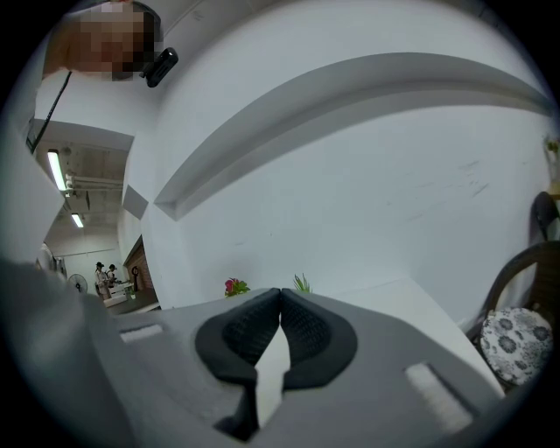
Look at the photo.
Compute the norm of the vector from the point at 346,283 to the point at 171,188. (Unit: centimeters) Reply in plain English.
As the crow flies, the point at 346,283 to the point at 171,188 is 103.5 cm.
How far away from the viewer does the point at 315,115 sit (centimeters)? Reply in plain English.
The point at 315,115 has a depth from the camera of 43.6 cm.
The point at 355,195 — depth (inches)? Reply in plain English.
The point at 355,195 is at a depth of 15.8 in.
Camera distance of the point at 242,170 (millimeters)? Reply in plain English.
The distance between the lens and the point at 242,170 is 576 mm.
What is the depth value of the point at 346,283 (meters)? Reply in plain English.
The depth of the point at 346,283 is 0.418 m.
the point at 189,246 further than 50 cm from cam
yes
